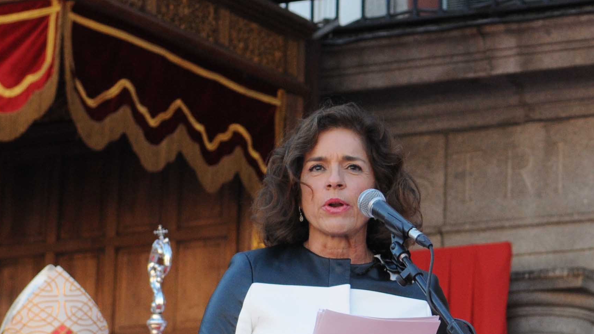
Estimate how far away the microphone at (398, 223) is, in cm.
355.5
